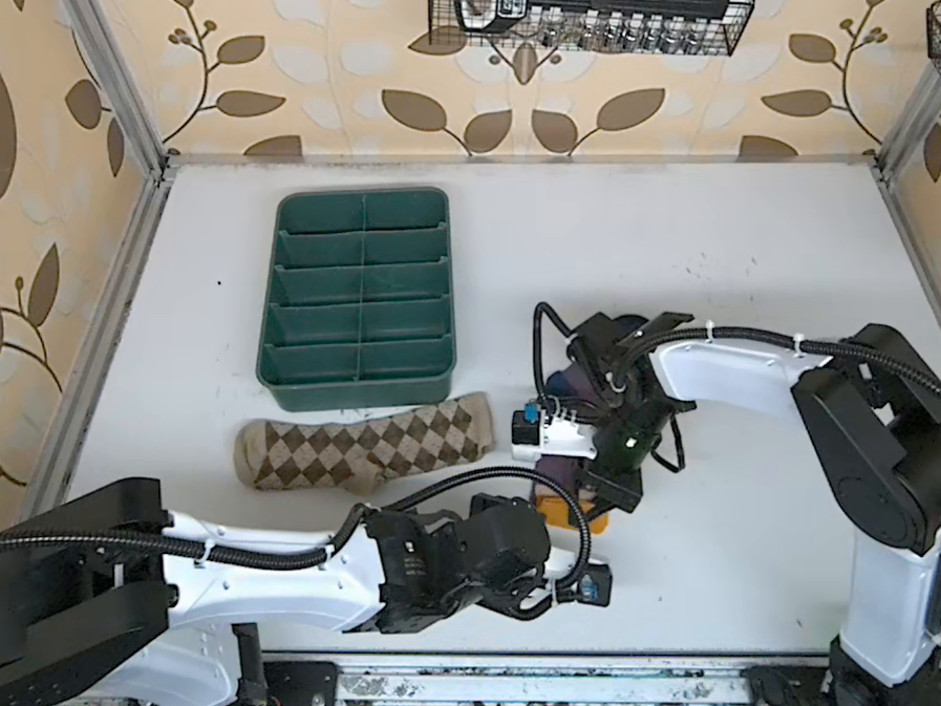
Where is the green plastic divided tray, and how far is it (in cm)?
(358, 311), 97.0 cm
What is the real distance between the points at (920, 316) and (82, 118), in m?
1.18
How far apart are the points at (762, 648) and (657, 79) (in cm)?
74.4
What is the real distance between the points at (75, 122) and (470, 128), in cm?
56.4
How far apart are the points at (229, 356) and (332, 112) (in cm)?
40.5
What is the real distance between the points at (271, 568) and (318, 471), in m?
0.40
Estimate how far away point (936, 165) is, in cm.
116.1
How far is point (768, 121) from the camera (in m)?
1.19
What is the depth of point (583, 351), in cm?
80.1
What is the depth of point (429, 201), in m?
1.07
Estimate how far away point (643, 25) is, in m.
0.89
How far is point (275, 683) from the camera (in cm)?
75.8
